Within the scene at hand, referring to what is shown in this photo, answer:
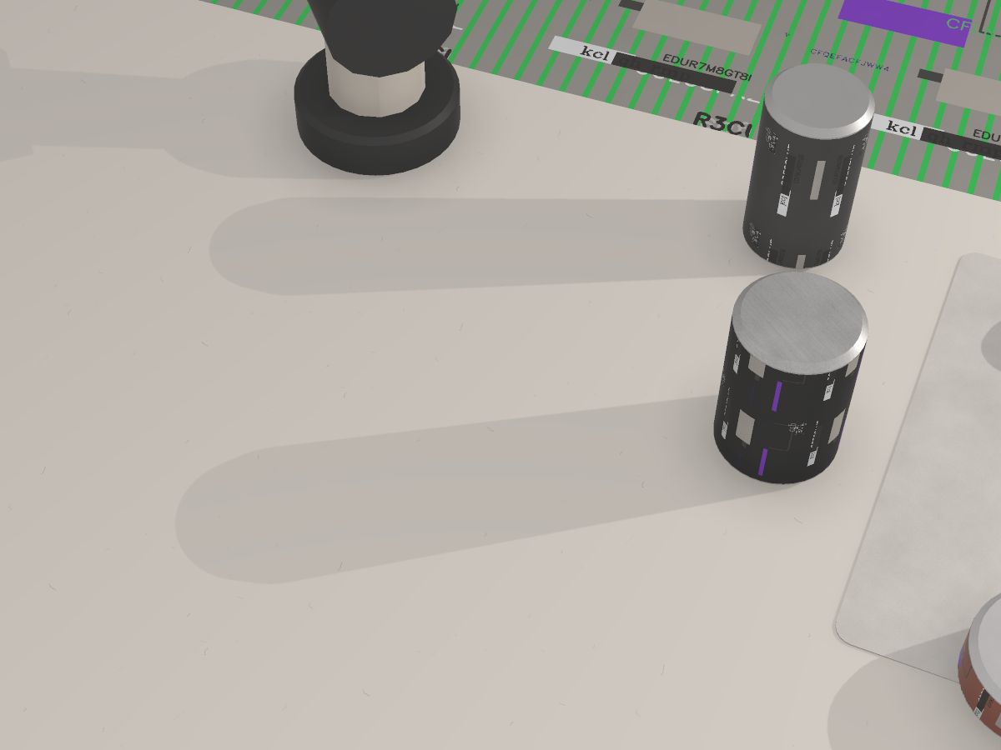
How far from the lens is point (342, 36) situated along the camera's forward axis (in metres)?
1.066

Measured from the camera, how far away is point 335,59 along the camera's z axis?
1079mm

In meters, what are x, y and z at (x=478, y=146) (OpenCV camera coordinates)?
(-0.015, -0.157, 1.181)

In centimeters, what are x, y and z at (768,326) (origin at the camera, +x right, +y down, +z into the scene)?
(14.5, -2.6, 93.5)

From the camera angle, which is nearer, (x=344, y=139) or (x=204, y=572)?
(x=204, y=572)

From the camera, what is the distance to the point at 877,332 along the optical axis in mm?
1078

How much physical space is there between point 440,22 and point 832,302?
31.7 cm

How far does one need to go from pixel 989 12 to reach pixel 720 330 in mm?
1384

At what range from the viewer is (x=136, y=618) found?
3.099ft

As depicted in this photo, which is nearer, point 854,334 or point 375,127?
point 854,334

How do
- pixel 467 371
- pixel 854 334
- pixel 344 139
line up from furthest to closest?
1. pixel 344 139
2. pixel 467 371
3. pixel 854 334

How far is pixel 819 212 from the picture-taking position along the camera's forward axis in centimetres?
106.6

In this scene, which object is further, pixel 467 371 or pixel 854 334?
pixel 467 371

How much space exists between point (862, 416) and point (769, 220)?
13.9cm

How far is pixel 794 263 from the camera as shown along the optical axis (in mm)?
1102

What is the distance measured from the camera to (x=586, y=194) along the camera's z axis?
1.153 meters

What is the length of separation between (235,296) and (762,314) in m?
0.346

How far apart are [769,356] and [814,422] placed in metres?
0.057

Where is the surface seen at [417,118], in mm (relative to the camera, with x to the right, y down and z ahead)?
(-55, -170, 1147)

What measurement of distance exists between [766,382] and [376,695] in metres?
0.268

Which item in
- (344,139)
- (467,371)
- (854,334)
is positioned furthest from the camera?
(344,139)

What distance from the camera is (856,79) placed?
3.425 feet

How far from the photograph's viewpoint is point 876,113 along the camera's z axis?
215.9cm
